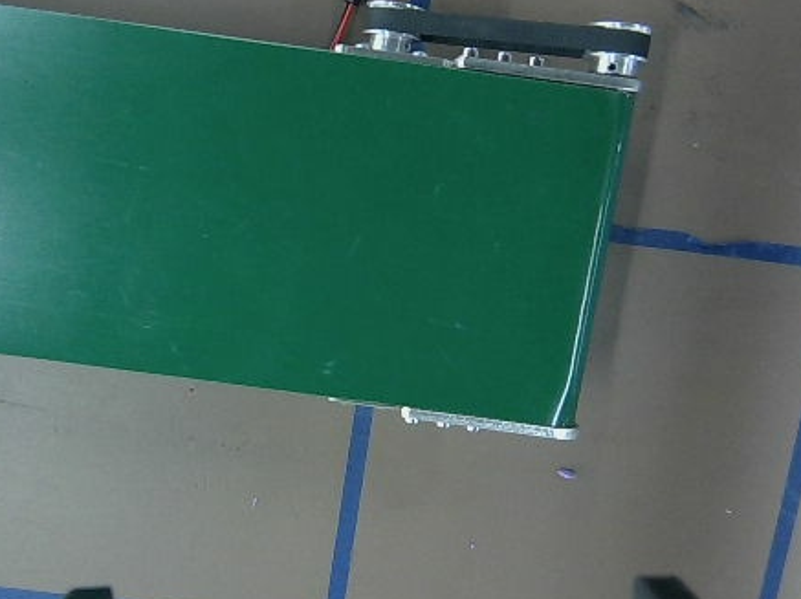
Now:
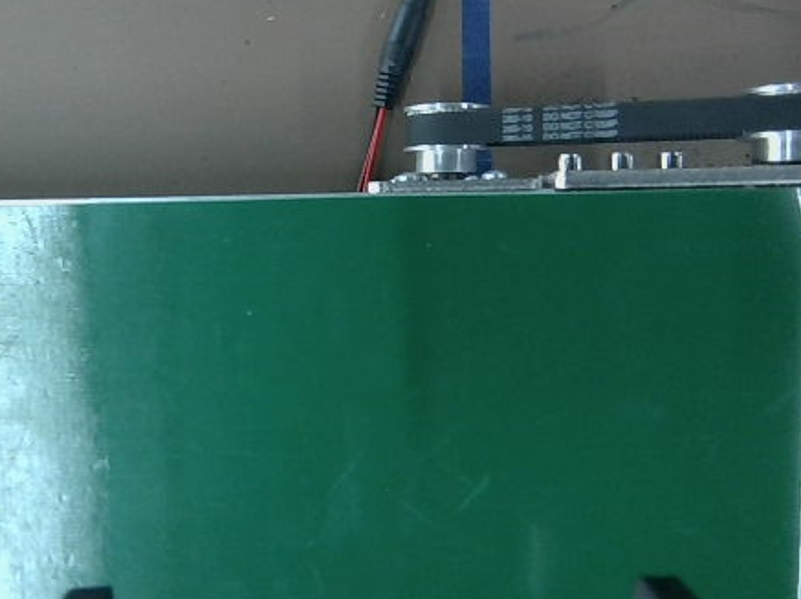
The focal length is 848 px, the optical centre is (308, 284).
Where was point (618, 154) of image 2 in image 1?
[503, 53]
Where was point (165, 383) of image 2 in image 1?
[177, 161]
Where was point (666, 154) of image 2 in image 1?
[533, 57]
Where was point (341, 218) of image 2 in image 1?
[314, 65]
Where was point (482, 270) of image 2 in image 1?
[402, 115]
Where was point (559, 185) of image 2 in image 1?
[460, 65]
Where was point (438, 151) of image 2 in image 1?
[386, 35]
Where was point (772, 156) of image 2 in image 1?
[600, 69]
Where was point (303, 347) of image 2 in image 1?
[275, 149]
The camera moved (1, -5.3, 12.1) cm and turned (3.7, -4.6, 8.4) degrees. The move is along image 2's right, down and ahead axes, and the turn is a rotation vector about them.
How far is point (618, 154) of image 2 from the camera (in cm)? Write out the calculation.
Same point in image 1: (503, 53)
Lens distortion: small
With the camera's turn undone = (503, 53) rotated by (-3.7, 4.6, -8.4) degrees = (540, 76)
Parallax in x = 540 - 618 = -78 px
Pixels from centre = 540 - 308 = 232 px
Depth = (focal length * move right - pixels from centre * move ahead) / parallax = (848 * 1 - 232 * 12.1) / (-78) = (848 - 2807.2) / (-78) = -1959.2 / (-78) = 25.1 cm
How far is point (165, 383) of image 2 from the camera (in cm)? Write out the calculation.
Same point in image 1: (177, 161)
Lens distortion: small
With the camera's turn undone = (177, 161) rotated by (-3.7, 4.6, -8.4) degrees = (234, 232)
Parallax in y = 232 - 383 = -151 px
Pixels from centre = 232 - 284 = -52 px
Depth = (focal length * move down - pixels from centre * move ahead) / parallax = (848 * (-5.3) - (-52) * 12.1) / (-151) = (-4494.4 - (-629.2)) / (-151) = -3865.2 / (-151) = 25.6 cm
